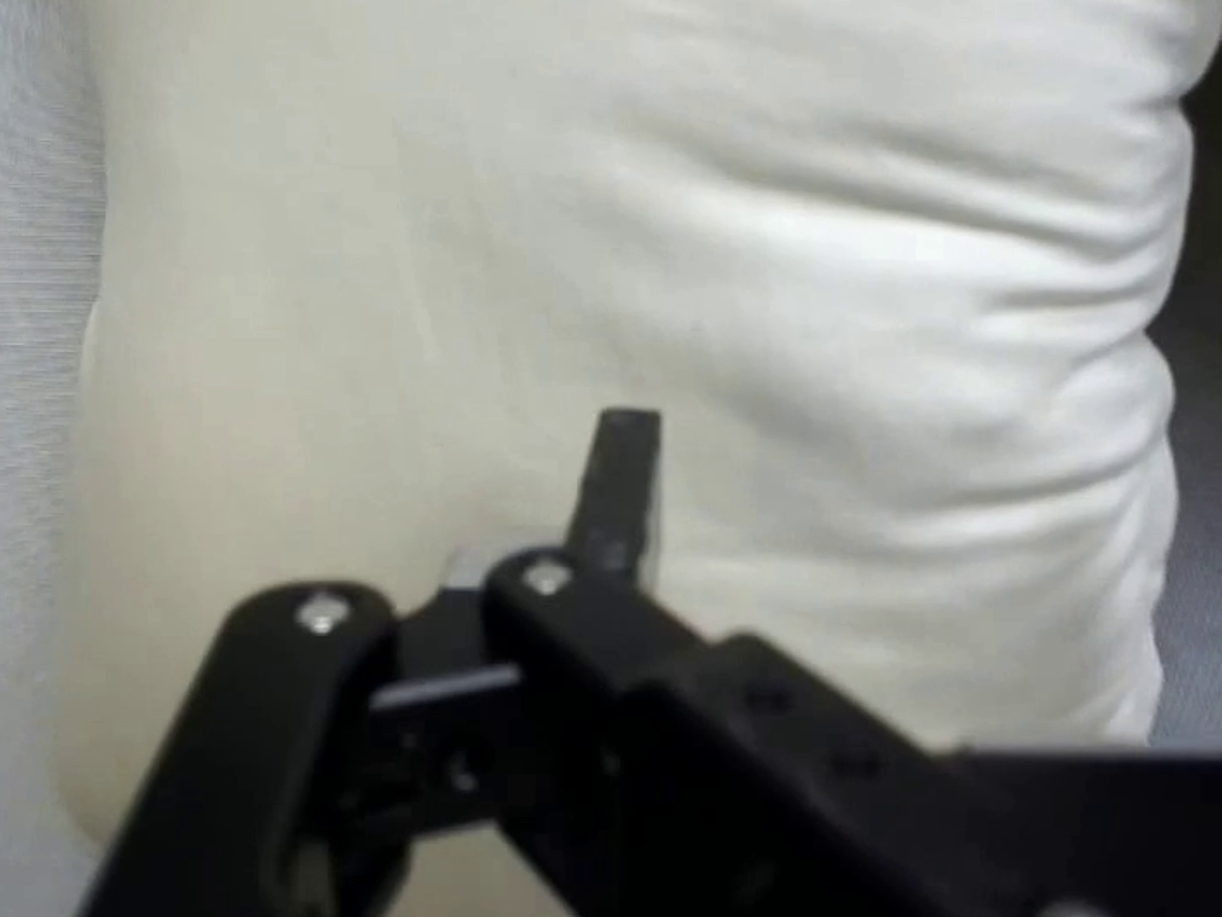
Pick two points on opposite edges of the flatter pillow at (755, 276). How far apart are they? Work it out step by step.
True size ≈ 20.2 cm
Edge pixels: (103, 276), (1169, 276)
Apparent size = 1169 - 103 = 1066 px
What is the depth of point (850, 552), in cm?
20.3
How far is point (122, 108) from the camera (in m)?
0.245
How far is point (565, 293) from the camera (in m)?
0.203
